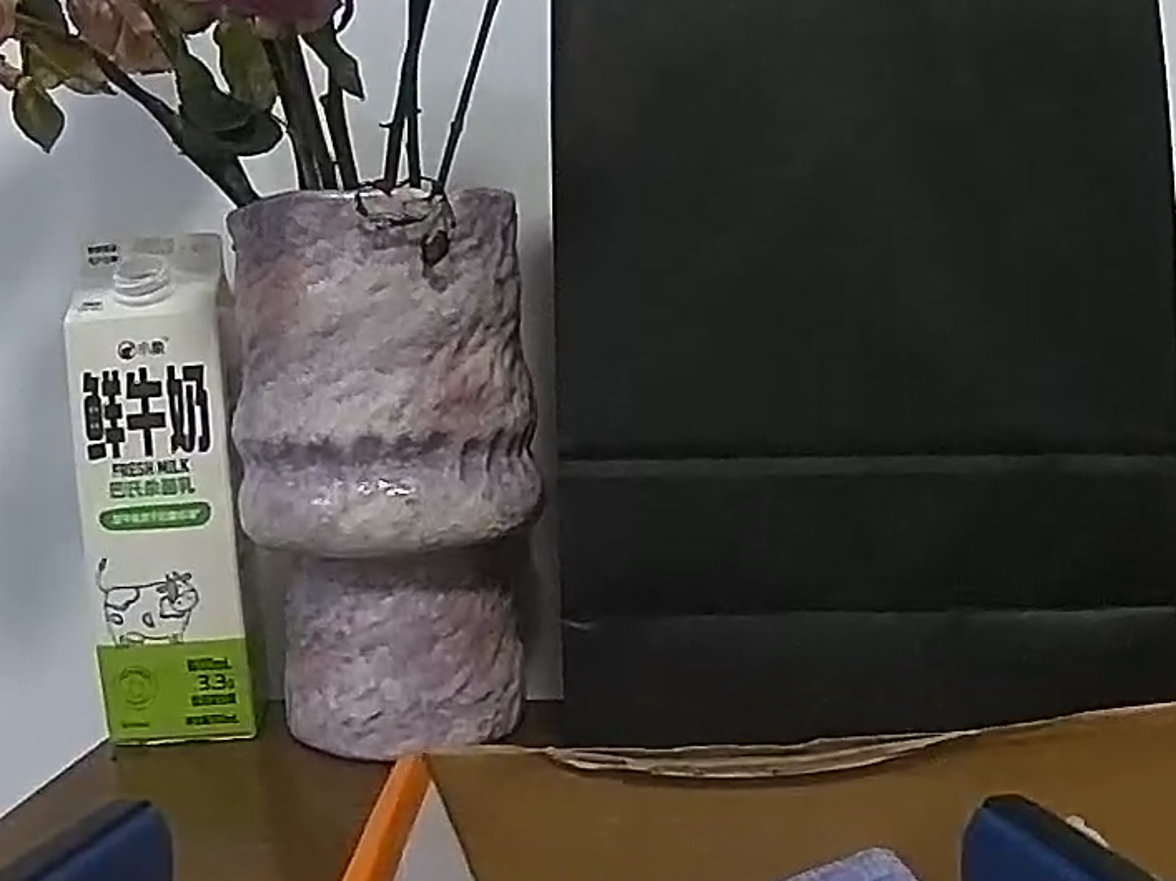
(1) Which side of the milk carton seen at (x=148, y=389) is the black paper bag seen at (x=860, y=225) on in the image, left or right?
Solution: Right.
(2) Taking the milk carton seen at (x=148, y=389) as the starting point, is the black paper bag seen at (x=860, y=225) up or down in the frame?
Solution: Up.
